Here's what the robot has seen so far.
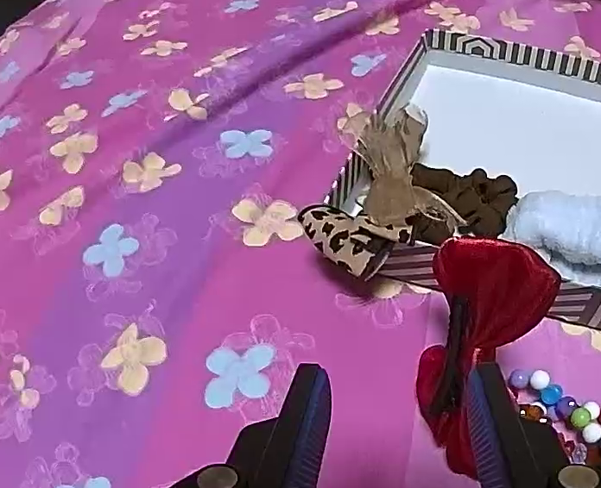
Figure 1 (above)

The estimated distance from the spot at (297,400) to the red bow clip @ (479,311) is 108 millimetres.
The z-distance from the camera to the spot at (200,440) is 243 millimetres.
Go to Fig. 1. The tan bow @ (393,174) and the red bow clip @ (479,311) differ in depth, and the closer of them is the red bow clip.
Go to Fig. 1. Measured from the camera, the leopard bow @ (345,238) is 254 millimetres away.
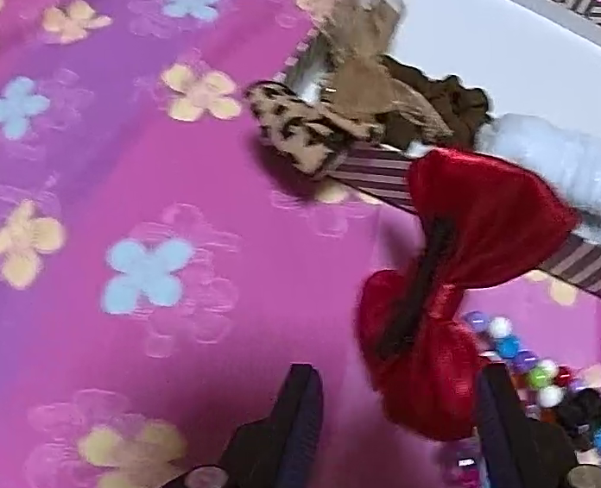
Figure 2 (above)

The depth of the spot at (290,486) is 85 millimetres.
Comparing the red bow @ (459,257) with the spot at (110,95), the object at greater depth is the spot at (110,95).
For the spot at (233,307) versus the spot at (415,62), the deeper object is the spot at (415,62).
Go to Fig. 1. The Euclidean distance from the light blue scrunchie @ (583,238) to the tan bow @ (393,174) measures 106 millimetres.
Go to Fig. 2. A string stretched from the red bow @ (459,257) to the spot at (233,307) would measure 97 millimetres.
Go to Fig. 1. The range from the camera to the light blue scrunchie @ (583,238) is 241 millimetres.
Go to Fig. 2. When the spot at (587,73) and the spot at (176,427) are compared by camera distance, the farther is the spot at (587,73).
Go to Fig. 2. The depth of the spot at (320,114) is 198 millimetres.
